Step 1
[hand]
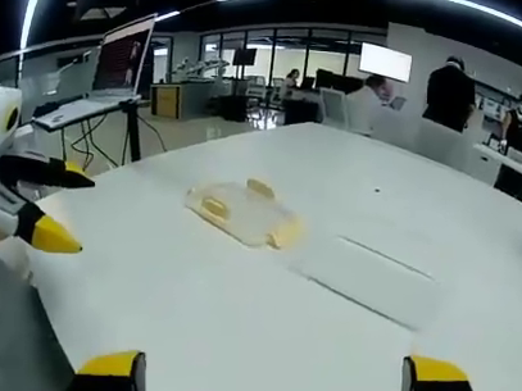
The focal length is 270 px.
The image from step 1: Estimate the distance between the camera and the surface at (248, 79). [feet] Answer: I'd estimate 17.7 feet.
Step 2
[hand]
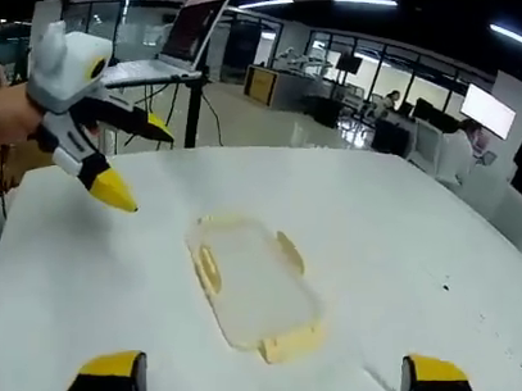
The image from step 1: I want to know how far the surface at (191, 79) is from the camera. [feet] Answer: 17.2 feet.
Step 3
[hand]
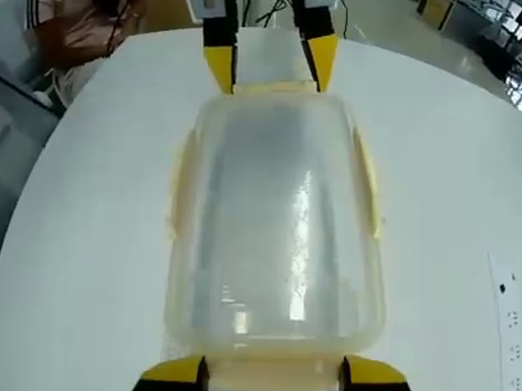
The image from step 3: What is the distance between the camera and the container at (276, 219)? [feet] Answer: The container at (276, 219) sits about 0.6 feet away.
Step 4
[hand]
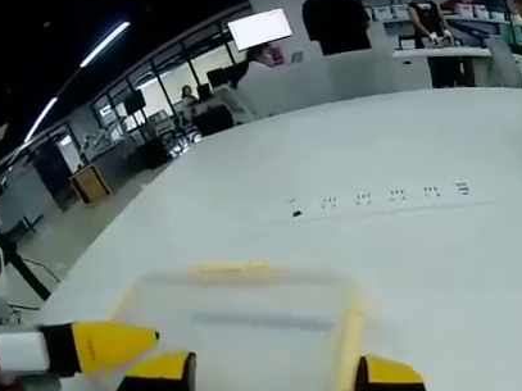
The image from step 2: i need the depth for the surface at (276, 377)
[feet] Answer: Approximately 0.6 feet.
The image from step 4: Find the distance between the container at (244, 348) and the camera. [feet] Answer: I'd estimate 0.6 feet.
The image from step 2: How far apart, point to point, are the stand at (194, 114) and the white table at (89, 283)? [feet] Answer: Looks like 2.2 feet.
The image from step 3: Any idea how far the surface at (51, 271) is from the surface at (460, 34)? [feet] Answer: They're about 17.2 feet apart.
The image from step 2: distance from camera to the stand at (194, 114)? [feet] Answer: Its depth is about 2.6 feet.
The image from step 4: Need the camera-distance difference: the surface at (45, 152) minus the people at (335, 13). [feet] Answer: The surface at (45, 152) is 9.7 feet farther back.
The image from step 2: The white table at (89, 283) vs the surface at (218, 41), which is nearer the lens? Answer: The nearer one is the white table at (89, 283).
